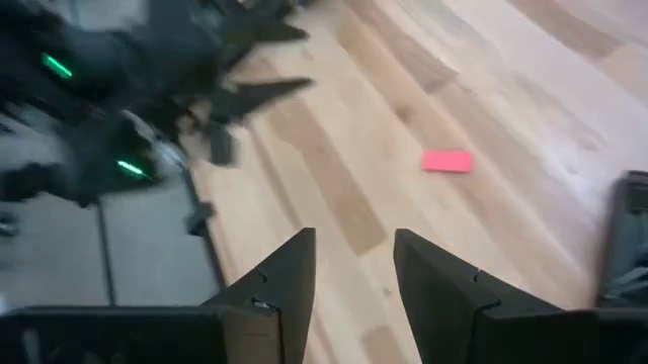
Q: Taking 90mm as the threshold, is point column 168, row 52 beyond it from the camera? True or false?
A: True
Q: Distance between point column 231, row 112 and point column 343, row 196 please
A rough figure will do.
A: 192mm
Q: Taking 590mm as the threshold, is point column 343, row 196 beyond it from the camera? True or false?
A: False
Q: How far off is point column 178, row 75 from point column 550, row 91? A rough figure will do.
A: 352mm
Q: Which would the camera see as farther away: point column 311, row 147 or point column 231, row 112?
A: Point column 311, row 147
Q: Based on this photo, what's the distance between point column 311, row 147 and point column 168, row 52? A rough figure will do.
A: 254mm
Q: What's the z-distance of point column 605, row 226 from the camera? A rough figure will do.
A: 283mm
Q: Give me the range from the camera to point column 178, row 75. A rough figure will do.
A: 249mm
